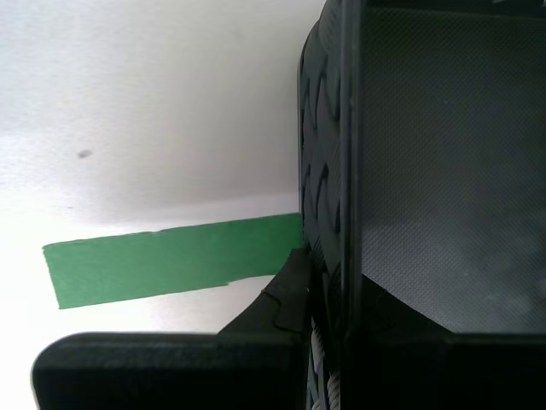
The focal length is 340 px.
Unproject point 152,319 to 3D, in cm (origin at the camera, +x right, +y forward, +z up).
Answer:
(-4.6, 11.9, -4.0)

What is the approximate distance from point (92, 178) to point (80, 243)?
0.022m

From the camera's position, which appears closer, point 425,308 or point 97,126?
point 97,126

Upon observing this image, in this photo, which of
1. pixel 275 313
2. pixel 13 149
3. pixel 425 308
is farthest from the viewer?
pixel 425 308

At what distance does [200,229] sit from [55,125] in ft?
0.181

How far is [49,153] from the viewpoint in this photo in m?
0.103

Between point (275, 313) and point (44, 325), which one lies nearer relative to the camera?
point (275, 313)

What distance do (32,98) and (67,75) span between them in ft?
0.041

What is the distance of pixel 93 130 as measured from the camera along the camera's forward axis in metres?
0.105

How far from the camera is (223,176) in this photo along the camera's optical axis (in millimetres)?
112

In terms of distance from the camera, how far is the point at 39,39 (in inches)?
3.85

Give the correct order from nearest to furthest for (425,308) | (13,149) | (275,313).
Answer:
(275,313)
(13,149)
(425,308)

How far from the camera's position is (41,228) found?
0.106m

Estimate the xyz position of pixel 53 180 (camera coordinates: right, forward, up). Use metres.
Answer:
(-0.071, 0.104, 0.009)

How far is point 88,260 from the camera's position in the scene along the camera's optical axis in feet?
0.368

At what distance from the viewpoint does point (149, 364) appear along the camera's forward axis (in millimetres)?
34

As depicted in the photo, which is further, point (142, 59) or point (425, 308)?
point (425, 308)

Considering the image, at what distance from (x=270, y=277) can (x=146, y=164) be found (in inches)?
2.31

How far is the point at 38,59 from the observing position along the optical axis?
9.9 centimetres

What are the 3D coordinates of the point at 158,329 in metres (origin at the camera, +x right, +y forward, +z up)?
(-0.044, 0.121, -0.044)

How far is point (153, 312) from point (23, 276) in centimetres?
4.3

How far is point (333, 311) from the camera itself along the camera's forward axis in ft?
0.253
